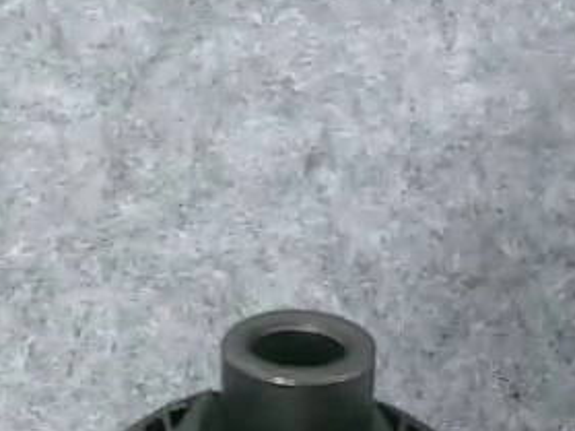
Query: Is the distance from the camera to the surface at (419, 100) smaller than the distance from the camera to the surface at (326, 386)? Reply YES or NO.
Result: NO.
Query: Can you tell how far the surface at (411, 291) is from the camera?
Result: ~23.9 cm.
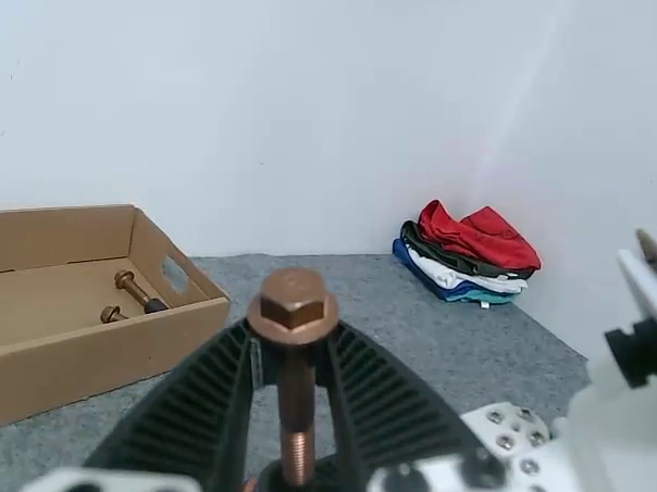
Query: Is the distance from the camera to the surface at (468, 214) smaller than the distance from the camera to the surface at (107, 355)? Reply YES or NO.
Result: NO.
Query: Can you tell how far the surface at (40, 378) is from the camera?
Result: ~33.6 cm.
